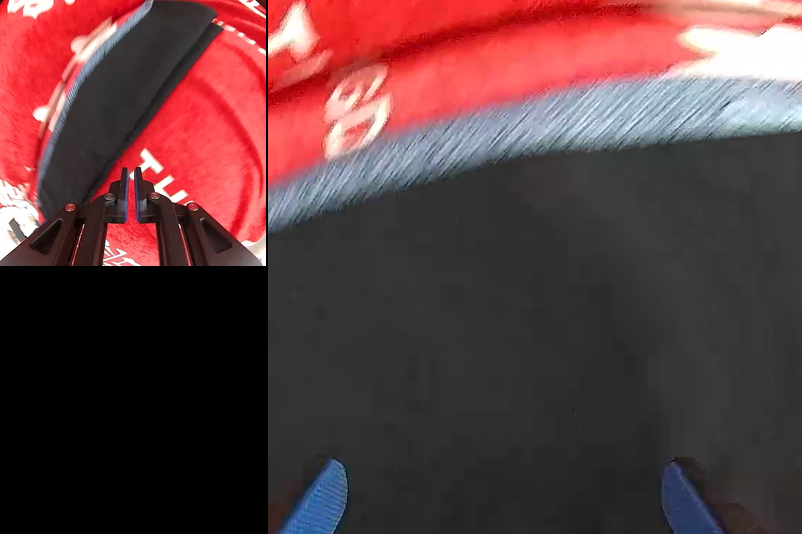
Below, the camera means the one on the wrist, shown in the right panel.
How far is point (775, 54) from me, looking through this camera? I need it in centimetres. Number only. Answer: 19.8
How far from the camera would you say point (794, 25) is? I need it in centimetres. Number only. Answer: 21.4
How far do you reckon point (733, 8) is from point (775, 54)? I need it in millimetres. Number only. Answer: 43
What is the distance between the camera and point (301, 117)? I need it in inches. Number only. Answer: 7.0
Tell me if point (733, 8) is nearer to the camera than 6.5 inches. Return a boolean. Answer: false
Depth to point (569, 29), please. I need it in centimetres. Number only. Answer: 19.5
